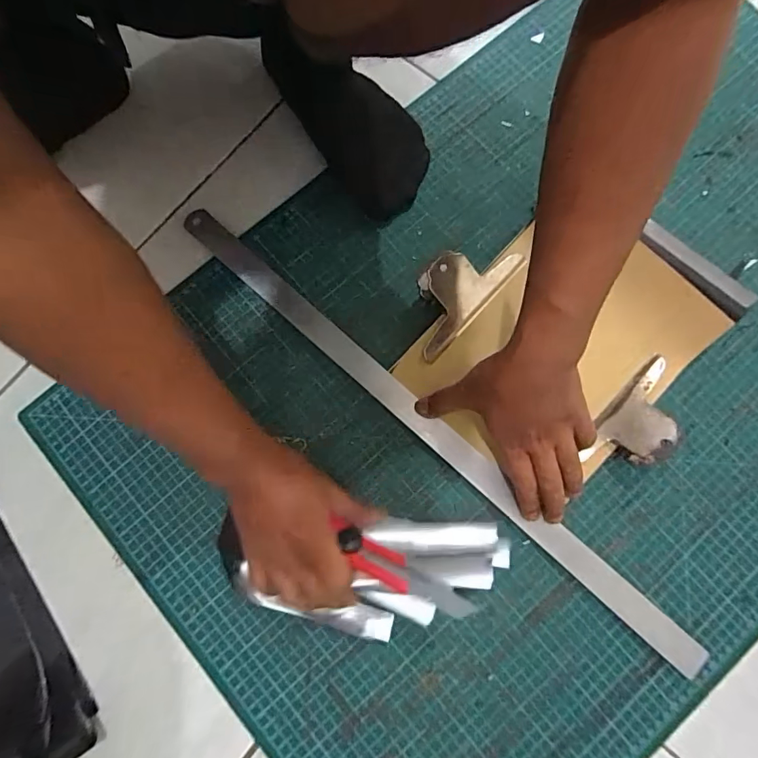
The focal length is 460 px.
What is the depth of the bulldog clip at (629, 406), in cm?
42.4
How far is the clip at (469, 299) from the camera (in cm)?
45.1
